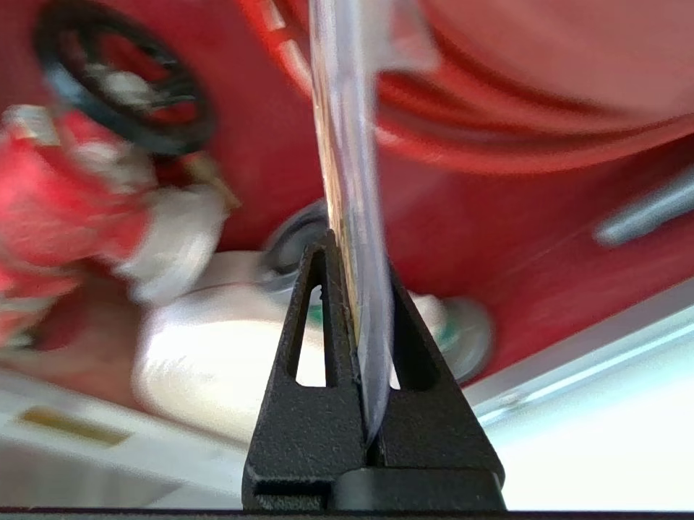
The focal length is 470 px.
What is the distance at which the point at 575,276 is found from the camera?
0.519m

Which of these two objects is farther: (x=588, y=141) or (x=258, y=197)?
(x=258, y=197)

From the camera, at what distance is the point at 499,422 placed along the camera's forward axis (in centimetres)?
46.1

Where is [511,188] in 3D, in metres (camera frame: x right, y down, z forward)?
(0.160, -0.070, 0.476)

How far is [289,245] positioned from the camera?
1.477 ft

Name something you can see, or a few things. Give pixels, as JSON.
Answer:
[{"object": "inspection card", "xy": [349, 145]}]

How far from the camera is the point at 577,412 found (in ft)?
1.463

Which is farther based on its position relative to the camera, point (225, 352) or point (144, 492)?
point (144, 492)

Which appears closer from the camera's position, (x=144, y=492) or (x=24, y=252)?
(x=24, y=252)

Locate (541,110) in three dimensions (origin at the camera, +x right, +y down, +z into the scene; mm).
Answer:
(104, -81, 261)

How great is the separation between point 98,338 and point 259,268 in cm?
18.5

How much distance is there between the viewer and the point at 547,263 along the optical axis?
1.767 ft

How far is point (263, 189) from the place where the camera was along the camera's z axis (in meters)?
0.443

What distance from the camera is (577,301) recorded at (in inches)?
20.21

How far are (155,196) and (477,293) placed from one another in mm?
388

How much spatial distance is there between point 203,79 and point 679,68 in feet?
0.988

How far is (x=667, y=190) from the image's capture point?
0.434 meters

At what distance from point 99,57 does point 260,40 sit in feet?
0.395
